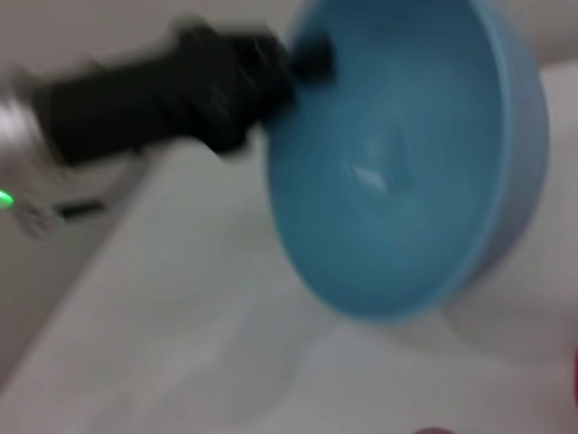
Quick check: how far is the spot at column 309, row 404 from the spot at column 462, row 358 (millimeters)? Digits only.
104
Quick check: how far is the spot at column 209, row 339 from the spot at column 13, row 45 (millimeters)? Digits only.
450
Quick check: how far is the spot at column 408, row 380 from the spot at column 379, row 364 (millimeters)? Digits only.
22
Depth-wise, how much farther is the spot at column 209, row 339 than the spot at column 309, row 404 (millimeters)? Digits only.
96
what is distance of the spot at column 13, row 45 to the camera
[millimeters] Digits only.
652
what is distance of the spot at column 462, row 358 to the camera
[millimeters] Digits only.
307
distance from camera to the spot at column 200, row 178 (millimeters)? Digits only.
637
